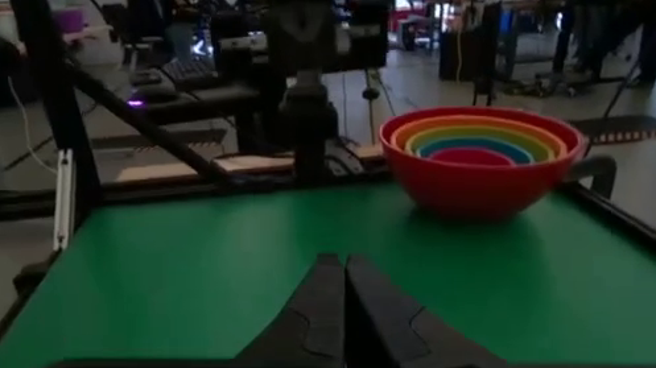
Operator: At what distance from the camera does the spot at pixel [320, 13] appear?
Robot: about 446 millimetres
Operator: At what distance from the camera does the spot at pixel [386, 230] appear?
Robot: about 574 millimetres
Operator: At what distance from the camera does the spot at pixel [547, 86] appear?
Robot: about 4199 millimetres
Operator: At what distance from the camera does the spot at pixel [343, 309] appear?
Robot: about 75 millimetres
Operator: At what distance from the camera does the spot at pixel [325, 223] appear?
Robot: about 598 millimetres
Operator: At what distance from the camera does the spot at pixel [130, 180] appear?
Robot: about 737 millimetres
